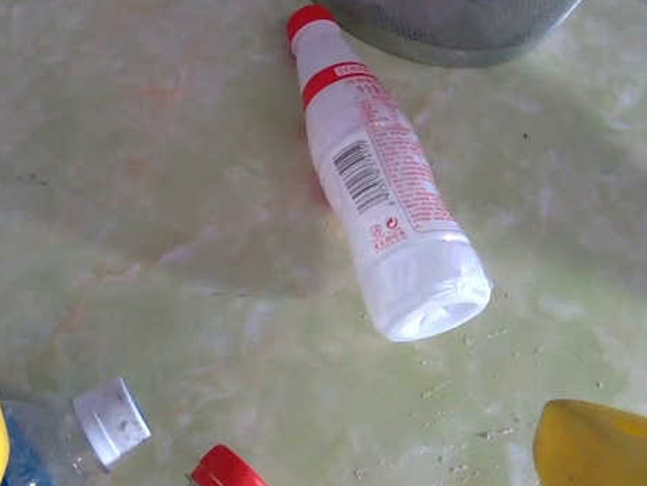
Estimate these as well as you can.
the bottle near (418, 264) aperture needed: 55 mm
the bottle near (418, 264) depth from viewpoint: 234 mm
